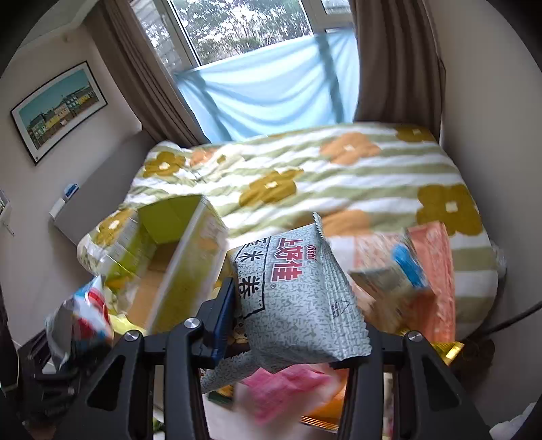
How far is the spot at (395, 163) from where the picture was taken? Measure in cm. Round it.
Somewhere near 66 cm.

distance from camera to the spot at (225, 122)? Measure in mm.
It's about 1334 mm away.

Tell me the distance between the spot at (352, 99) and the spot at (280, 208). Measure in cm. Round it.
approx 94 cm

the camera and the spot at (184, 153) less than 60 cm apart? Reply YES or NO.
NO

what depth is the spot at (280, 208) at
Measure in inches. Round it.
That's 27 in.

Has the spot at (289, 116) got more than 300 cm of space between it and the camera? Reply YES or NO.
NO

